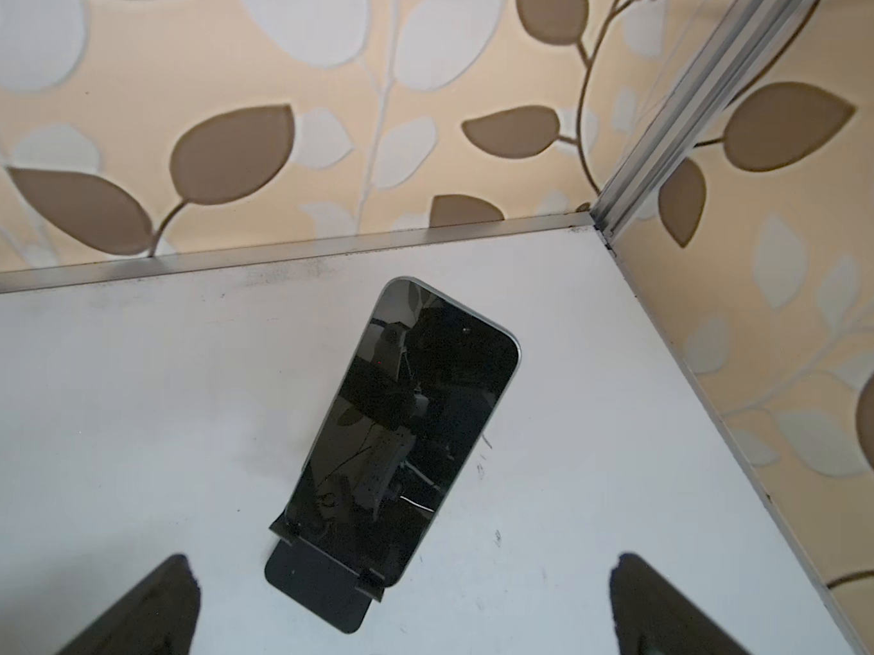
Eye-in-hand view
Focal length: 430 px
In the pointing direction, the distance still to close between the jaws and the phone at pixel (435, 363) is 11 centimetres.
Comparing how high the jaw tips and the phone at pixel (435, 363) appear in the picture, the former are lower.
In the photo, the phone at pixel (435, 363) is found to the right of the gripper.
